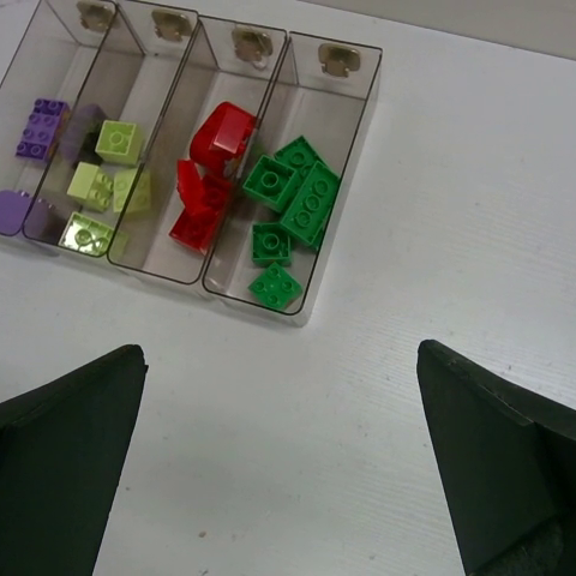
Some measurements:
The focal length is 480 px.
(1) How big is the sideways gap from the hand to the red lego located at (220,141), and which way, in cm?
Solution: 5.4 cm to the left.
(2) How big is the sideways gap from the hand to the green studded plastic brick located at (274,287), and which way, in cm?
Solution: 1.2 cm to the left.
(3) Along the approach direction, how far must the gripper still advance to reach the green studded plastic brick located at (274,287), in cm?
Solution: 16.6 cm.
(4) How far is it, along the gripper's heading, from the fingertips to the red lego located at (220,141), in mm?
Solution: 250 mm.
